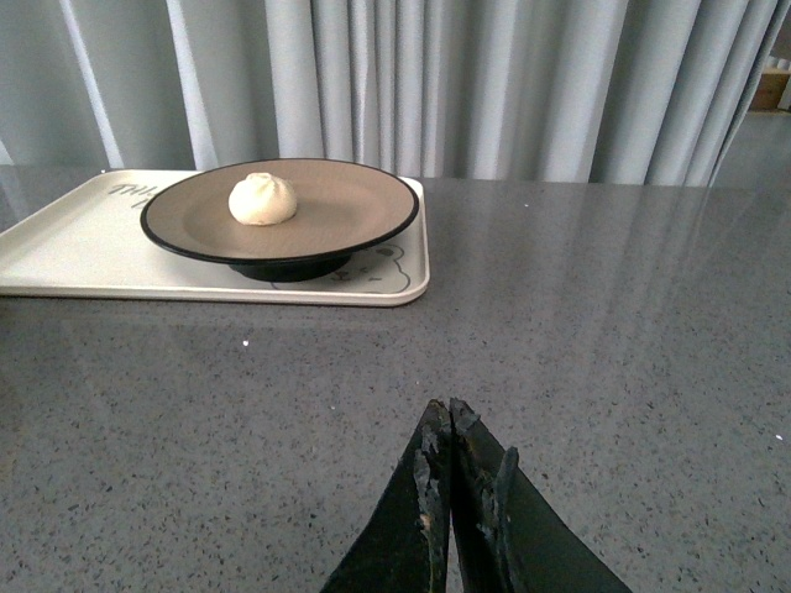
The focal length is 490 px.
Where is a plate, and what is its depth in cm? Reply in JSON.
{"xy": [352, 206], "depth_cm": 46.5}
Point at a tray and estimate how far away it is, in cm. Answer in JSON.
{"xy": [83, 246], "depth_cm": 45.3}
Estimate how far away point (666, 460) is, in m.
0.256
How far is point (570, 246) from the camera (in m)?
0.478
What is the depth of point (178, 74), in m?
0.592
